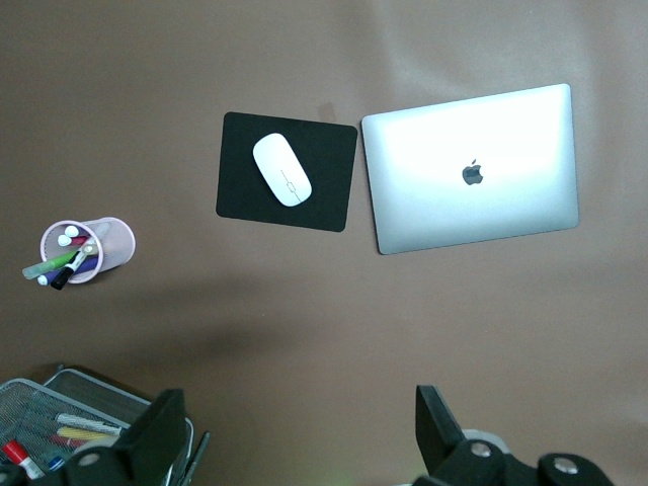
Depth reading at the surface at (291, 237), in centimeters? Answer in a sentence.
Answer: The camera is separated from the surface at (291, 237) by 62.3 cm.
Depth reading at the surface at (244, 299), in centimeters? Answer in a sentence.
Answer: The camera is separated from the surface at (244, 299) by 64.3 cm.
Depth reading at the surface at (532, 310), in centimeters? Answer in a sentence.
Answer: The camera is separated from the surface at (532, 310) by 61.7 cm.
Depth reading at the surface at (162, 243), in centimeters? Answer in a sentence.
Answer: The camera is separated from the surface at (162, 243) by 63.7 cm.
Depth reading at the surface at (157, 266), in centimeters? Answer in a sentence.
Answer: The camera is separated from the surface at (157, 266) by 64.4 cm.
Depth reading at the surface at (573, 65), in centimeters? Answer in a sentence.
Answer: The camera is separated from the surface at (573, 65) by 55.9 cm.
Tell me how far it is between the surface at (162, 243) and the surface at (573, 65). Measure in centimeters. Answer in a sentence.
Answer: Measured point to point, the surface at (162, 243) and the surface at (573, 65) are 67.7 cm apart.
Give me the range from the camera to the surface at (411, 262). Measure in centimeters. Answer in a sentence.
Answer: From the lens, the surface at (411, 262) is about 61.8 cm away.
